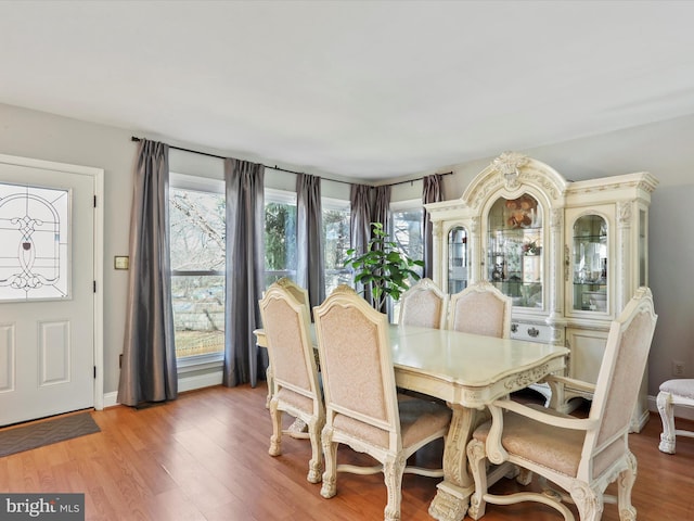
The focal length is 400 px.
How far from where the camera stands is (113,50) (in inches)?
87.1

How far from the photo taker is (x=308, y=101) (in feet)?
9.58

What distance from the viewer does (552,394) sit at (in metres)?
2.34

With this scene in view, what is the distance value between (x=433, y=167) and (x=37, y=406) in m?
4.54

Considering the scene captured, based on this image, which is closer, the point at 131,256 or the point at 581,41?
the point at 581,41

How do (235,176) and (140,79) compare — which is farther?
(235,176)

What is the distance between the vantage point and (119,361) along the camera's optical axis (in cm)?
351

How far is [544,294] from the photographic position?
3.54 meters

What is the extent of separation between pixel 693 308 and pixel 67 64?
481 centimetres

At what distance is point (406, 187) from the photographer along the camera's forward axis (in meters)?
5.29

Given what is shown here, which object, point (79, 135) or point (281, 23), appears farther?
point (79, 135)

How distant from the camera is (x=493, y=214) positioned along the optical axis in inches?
154

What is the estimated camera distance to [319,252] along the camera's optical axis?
4.85m

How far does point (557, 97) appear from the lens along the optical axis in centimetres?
284

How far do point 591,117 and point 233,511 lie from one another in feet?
12.3

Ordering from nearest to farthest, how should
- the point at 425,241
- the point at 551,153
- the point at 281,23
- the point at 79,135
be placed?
the point at 281,23 → the point at 79,135 → the point at 551,153 → the point at 425,241

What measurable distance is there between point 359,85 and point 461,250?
2205mm

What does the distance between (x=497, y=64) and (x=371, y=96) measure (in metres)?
0.85

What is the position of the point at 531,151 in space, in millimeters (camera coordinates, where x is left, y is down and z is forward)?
(-1904, -1122, 4082)

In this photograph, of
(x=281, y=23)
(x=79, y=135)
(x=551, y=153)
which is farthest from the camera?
(x=551, y=153)

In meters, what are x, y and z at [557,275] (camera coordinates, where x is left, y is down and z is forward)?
(-1.83, 0.13, 3.44)

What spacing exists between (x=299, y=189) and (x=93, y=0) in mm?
3014

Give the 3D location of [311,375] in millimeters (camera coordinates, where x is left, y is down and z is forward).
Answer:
(201, 653, 2264)
